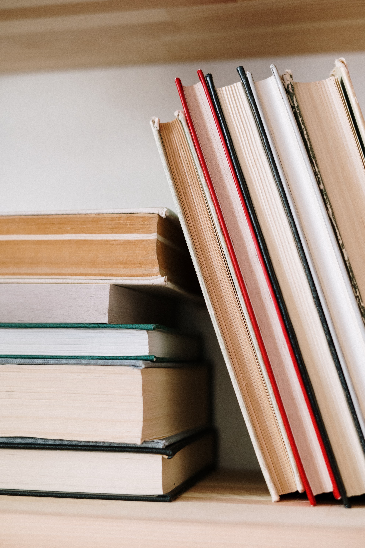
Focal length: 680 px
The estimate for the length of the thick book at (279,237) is 21cm.
